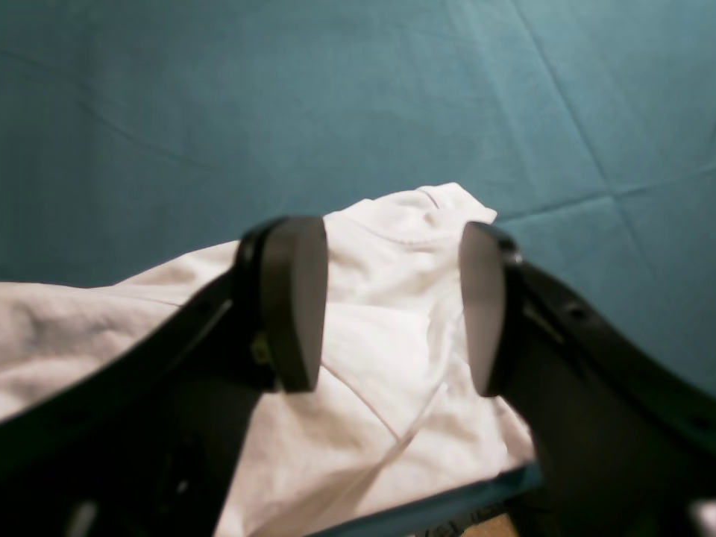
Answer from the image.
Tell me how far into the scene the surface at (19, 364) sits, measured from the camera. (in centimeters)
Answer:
Approx. 22.5 centimeters.
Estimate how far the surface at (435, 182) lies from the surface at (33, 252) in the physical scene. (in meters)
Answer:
Approx. 0.265 meters.
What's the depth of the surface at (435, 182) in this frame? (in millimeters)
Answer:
Approx. 304 millimeters.
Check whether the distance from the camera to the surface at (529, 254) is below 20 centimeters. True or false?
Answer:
False.
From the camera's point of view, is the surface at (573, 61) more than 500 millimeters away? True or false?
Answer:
False.
